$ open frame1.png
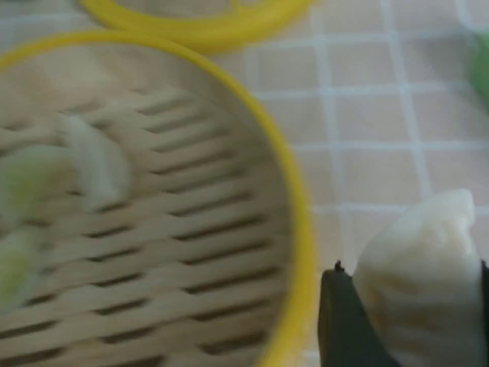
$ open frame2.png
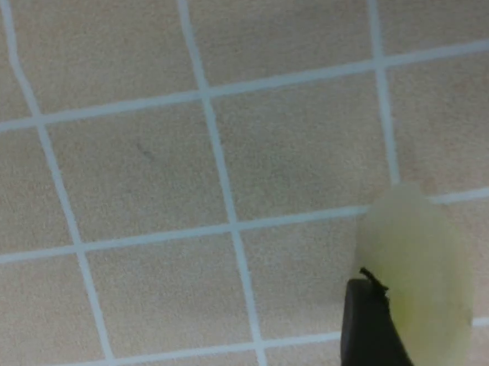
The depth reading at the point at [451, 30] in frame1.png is 31.6cm.
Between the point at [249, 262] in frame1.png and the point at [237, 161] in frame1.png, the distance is 5.8cm.
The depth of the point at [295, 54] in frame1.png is 32.5cm.
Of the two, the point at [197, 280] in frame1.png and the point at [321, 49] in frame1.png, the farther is the point at [321, 49] in frame1.png.
